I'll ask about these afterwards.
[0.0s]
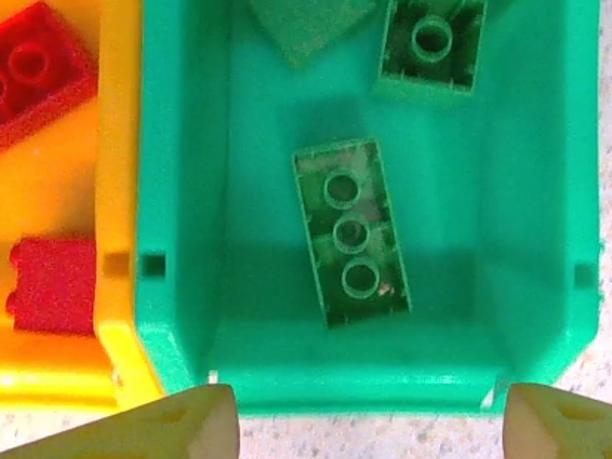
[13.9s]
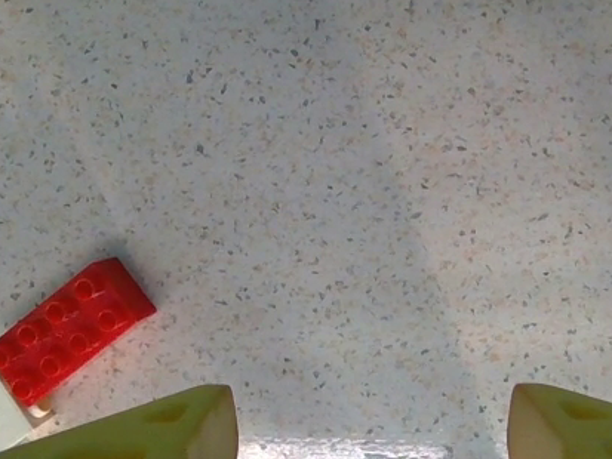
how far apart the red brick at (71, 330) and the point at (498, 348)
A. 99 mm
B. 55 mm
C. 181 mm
C
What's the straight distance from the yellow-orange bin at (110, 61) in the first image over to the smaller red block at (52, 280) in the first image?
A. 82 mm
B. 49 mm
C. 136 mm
A
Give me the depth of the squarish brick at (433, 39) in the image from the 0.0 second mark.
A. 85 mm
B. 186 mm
B
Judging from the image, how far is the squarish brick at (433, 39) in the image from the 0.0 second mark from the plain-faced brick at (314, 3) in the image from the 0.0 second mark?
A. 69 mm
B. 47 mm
B
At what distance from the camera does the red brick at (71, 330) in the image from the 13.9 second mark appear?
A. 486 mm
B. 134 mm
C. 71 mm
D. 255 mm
D
